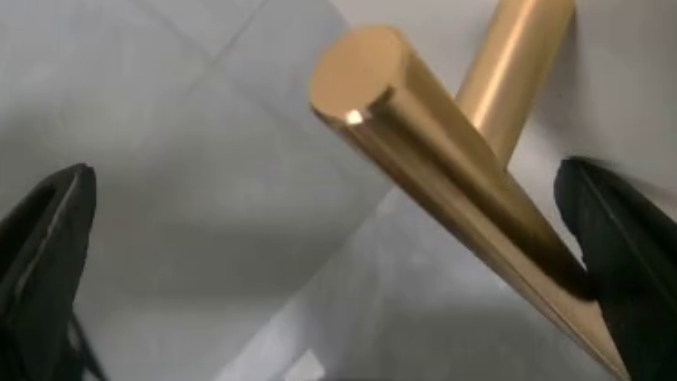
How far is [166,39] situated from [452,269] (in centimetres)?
49.4

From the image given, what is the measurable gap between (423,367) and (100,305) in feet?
1.428

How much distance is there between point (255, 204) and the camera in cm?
76.2

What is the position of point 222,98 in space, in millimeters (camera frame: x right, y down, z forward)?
(-128, -101, 646)

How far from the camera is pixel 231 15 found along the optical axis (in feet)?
1.942

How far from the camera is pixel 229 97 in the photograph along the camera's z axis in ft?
2.127

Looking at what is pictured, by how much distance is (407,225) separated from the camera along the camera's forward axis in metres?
0.907

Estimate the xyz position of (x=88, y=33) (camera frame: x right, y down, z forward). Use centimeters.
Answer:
(-23.4, -14.7, 53.5)

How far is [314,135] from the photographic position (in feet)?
2.426

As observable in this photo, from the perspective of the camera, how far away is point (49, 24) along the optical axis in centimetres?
51.6

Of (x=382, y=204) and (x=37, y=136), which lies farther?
(x=382, y=204)

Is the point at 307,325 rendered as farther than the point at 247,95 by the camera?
Yes

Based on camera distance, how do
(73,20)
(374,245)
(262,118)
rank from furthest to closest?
(374,245), (262,118), (73,20)

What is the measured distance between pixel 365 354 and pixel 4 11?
0.635 m

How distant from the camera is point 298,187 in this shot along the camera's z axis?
0.779 metres

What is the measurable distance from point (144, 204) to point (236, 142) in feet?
0.431

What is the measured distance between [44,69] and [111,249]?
24.9 centimetres

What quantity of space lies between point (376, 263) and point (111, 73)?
497 millimetres

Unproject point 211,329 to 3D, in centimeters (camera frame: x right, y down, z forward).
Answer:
(-19.0, 20.7, 87.2)

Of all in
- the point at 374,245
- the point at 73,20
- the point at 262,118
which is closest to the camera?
the point at 73,20

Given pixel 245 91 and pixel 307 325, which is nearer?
pixel 245 91

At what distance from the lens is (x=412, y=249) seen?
88.6 cm

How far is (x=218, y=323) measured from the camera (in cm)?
87.2
